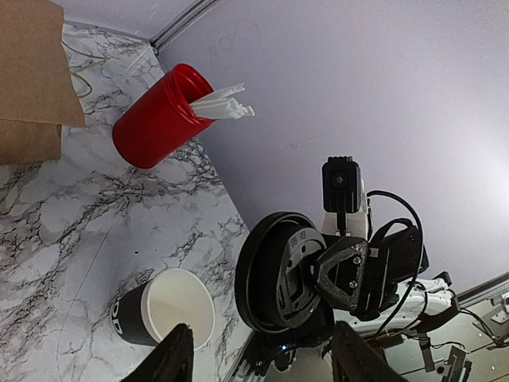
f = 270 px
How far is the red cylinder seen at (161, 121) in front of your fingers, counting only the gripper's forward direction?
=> 29.8 centimetres
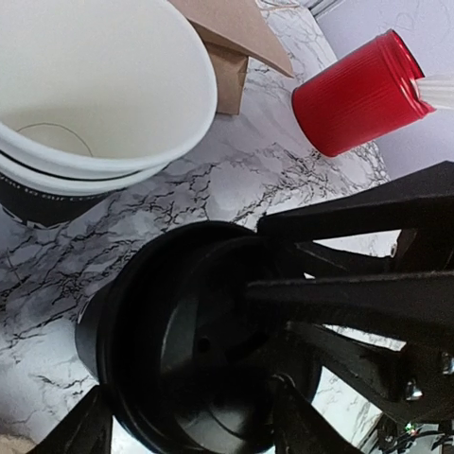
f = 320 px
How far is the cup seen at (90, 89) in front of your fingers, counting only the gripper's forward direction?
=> 10.0 centimetres
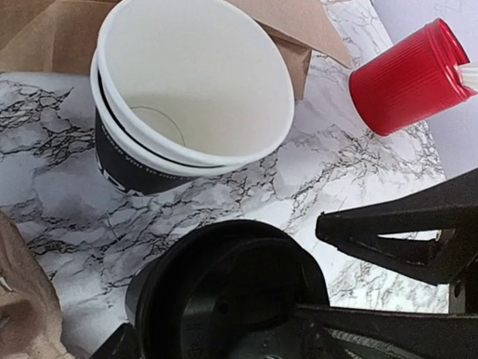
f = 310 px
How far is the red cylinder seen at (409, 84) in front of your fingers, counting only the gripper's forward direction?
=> 27.2 centimetres
